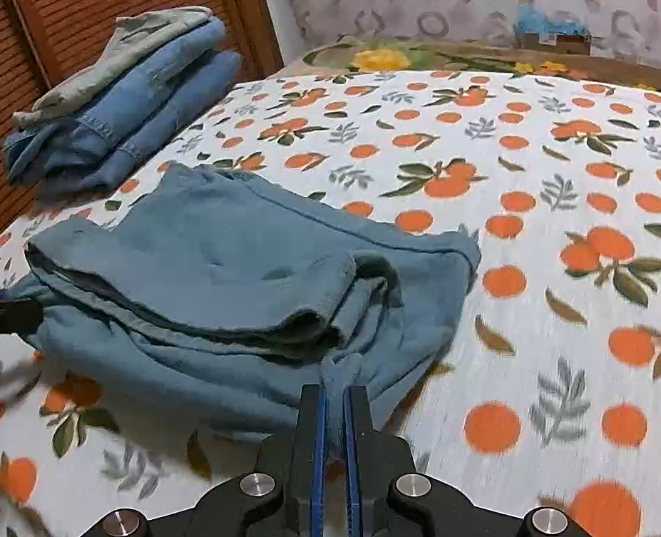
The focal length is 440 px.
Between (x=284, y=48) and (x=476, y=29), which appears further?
(x=284, y=48)

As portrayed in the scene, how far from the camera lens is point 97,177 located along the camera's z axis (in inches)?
15.90

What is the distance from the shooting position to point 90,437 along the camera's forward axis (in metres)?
0.195

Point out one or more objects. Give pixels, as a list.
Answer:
- pants [251, 287]

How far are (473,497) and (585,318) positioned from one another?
9.8cm

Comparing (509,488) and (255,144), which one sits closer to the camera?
(509,488)

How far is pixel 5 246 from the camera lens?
40.8 cm

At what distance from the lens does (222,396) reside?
160mm

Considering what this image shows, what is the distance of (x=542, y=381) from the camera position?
16.7cm

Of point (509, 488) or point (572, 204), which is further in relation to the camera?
point (572, 204)

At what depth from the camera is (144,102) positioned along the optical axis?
0.431 m

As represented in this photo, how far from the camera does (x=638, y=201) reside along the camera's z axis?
234 millimetres

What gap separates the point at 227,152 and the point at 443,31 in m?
1.940

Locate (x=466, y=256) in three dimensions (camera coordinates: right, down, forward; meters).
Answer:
(0.067, -0.006, 0.218)

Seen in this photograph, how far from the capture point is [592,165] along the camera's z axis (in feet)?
0.886

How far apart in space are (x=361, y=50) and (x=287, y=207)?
4.530ft

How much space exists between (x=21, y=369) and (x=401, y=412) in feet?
0.795

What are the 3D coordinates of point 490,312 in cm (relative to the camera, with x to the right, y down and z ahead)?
(7.3, 2.0, 19.9)
